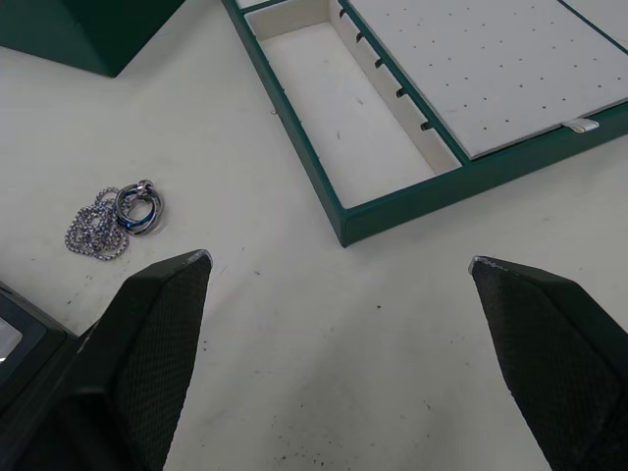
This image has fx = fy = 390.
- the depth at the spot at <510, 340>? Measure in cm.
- 8.4cm
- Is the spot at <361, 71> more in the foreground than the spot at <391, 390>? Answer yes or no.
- no
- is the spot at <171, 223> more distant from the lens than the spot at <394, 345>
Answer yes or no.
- yes
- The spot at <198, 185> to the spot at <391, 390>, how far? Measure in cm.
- 12.2cm
